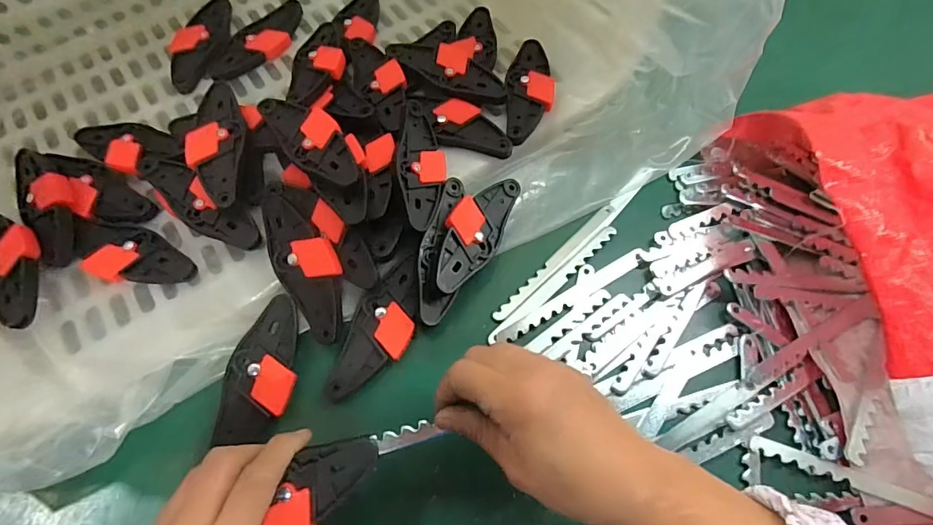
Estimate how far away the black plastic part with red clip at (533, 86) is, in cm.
45.5
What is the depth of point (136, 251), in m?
0.37
